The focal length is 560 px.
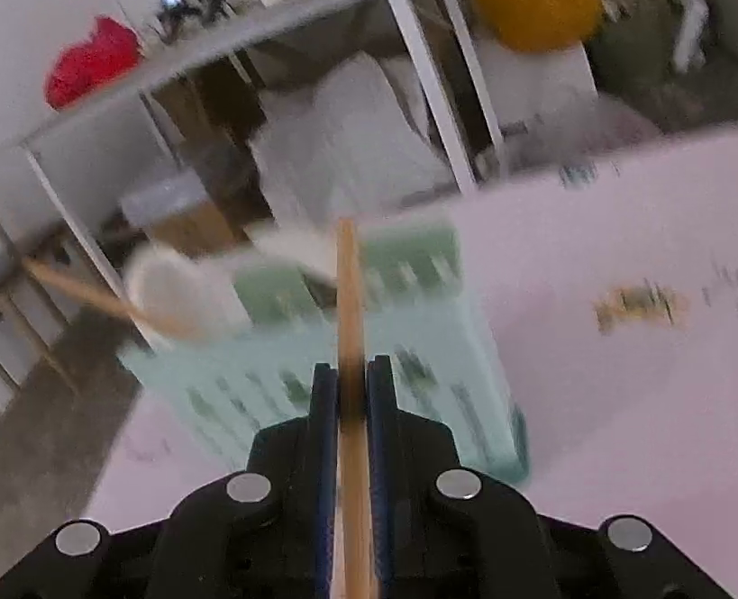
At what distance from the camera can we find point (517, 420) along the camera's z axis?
0.318 m

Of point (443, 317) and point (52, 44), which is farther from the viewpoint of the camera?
point (52, 44)

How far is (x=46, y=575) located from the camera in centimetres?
6.0

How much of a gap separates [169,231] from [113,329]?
49.5 cm

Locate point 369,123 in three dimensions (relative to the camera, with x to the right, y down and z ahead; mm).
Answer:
(5, -502, 1538)

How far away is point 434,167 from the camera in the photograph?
1595 mm

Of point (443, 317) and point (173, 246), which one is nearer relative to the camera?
point (443, 317)

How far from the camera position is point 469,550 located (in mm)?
72

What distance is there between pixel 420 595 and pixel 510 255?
408 mm

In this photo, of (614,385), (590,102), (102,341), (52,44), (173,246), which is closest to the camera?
(614,385)

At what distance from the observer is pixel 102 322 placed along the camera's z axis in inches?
72.38

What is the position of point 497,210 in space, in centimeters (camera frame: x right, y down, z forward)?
(12.4, -8.4, 51.6)

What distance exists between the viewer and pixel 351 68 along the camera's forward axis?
150.3 cm

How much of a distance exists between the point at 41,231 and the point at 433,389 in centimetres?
175.7

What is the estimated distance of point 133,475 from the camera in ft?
1.344

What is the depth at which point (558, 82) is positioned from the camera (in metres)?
1.566

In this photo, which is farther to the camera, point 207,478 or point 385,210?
point 385,210

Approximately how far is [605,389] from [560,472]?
63 mm

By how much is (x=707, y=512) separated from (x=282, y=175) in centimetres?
142.6

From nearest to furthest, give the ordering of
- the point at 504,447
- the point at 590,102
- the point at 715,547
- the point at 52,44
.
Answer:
the point at 715,547
the point at 504,447
the point at 590,102
the point at 52,44

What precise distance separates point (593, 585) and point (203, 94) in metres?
2.074

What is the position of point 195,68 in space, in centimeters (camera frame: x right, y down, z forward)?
(-63.4, -83.8, 183.8)

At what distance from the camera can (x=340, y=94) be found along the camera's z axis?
1.512 metres
